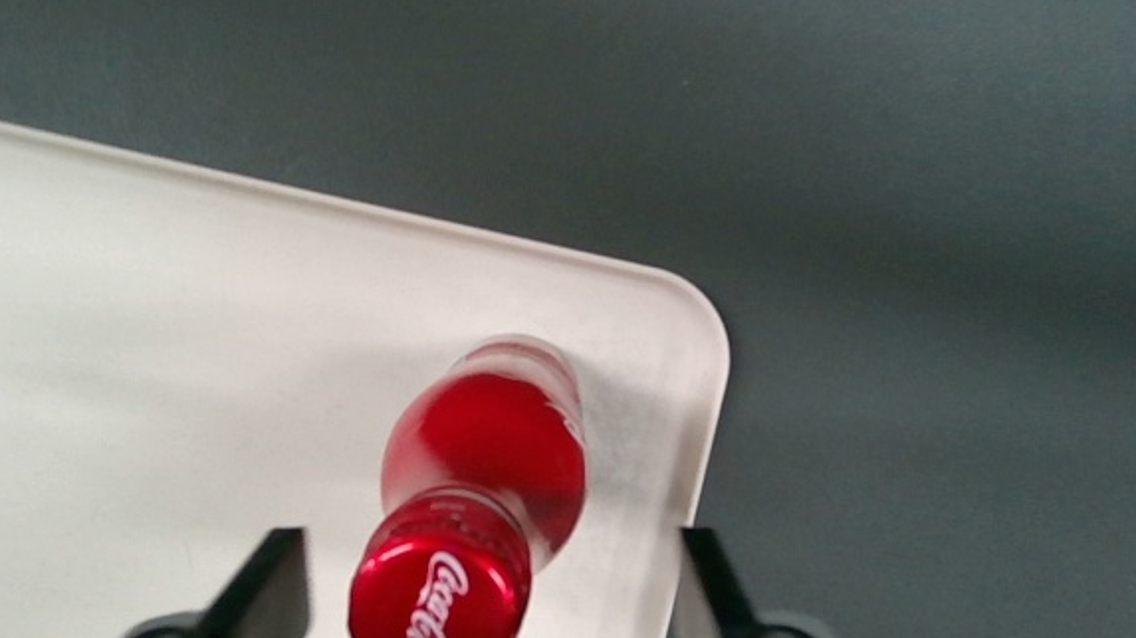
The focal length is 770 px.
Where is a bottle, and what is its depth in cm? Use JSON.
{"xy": [474, 563], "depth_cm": 12.1}
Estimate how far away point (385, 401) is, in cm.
29.7
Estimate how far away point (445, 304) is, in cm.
29.6
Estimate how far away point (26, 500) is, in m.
0.298
